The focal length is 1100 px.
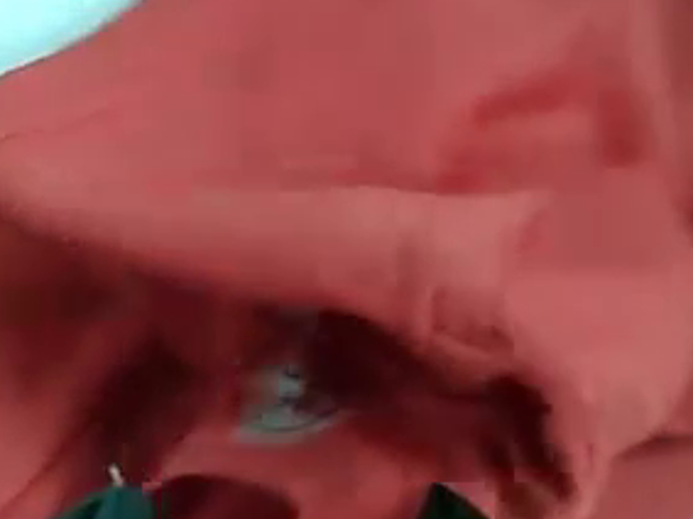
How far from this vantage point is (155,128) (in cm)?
20.3

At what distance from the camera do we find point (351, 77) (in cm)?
21.1

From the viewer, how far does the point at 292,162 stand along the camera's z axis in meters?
0.207

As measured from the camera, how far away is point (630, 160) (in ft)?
0.708

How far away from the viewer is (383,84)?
0.211m

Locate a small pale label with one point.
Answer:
(277,397)

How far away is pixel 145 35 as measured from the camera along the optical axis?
0.209 meters

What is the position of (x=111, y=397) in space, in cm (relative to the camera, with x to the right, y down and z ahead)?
(-4.6, 2.7, 21.5)

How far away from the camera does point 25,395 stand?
21.4 cm

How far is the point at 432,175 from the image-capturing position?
0.701 ft

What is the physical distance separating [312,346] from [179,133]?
4.6cm

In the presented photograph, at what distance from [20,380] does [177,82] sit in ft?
0.218

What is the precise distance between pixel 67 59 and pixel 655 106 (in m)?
0.109

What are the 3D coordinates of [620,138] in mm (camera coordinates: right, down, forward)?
(50, -22, 216)
